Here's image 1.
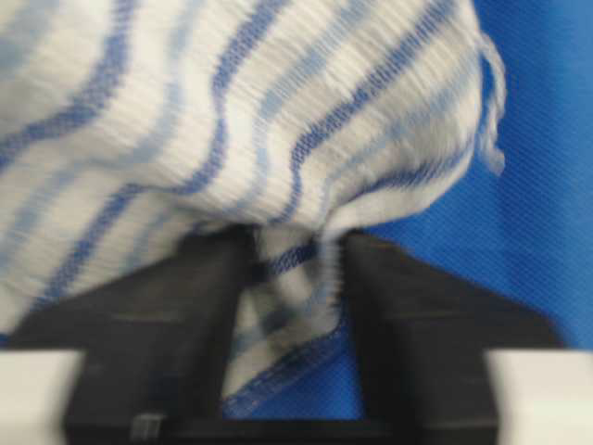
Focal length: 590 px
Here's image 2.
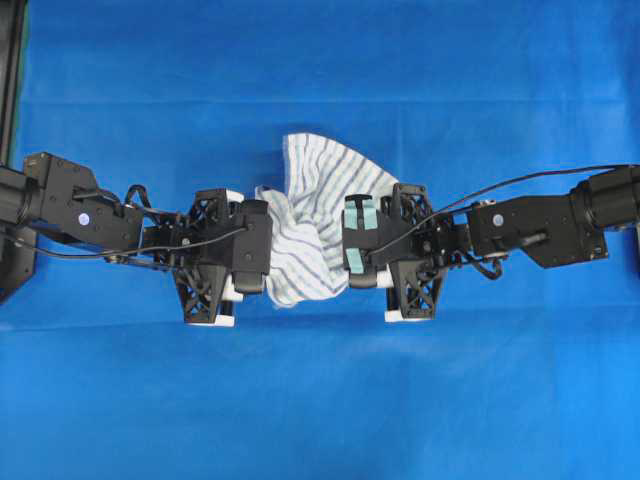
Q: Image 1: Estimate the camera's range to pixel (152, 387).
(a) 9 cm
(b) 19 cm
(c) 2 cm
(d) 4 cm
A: (a) 9 cm
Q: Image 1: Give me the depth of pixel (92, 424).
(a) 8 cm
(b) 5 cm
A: (a) 8 cm
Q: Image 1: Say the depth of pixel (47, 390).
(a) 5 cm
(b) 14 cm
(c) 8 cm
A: (c) 8 cm
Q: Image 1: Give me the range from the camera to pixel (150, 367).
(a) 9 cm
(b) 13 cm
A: (a) 9 cm
